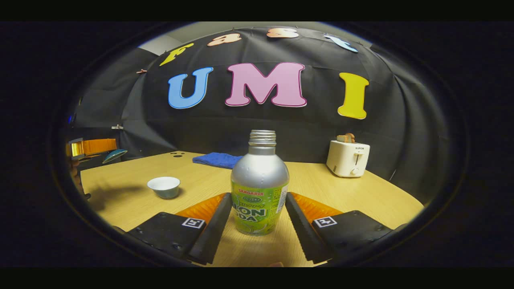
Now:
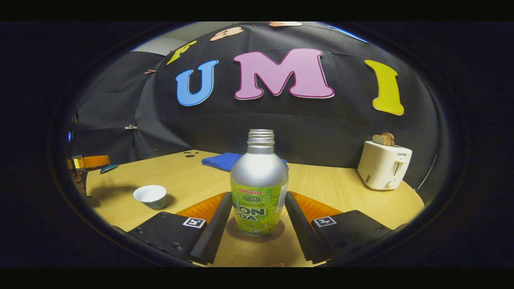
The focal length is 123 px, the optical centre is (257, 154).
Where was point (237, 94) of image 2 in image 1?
[227, 100]
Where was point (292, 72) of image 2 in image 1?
[275, 84]
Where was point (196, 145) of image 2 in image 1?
[181, 147]
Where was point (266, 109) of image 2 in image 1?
[250, 115]
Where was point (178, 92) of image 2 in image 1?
[169, 95]
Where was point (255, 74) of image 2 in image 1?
[245, 84]
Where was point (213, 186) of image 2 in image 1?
[212, 177]
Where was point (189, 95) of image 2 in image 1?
[181, 99]
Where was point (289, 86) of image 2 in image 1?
[271, 97]
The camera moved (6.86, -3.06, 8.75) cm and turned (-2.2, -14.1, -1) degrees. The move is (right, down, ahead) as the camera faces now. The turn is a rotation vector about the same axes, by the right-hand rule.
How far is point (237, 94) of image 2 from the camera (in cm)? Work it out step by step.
Match in image 1: (227, 100)
Lens distortion: too large to triangulate
Estimated depth ~ 44.1 cm
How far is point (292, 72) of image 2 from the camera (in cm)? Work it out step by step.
Match in image 1: (275, 84)
Lens distortion: too large to triangulate
Estimated depth ~ 32.1 cm
